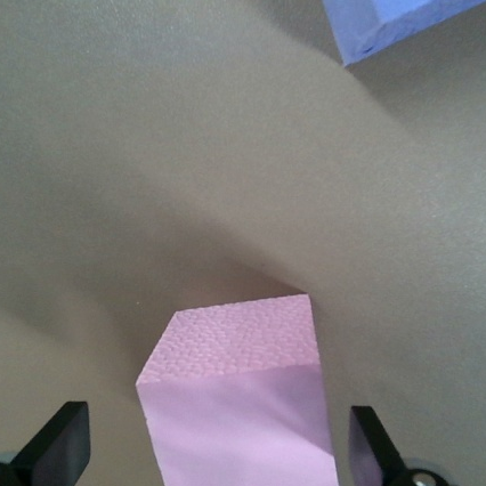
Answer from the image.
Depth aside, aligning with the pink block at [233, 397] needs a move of zero inches right and one inch up.
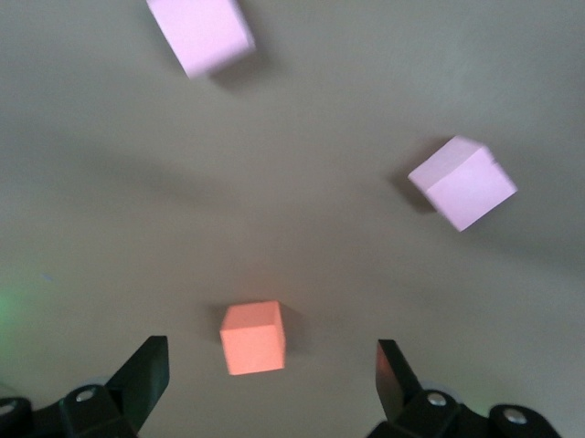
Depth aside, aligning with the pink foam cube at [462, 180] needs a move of seven inches right and three inches up.
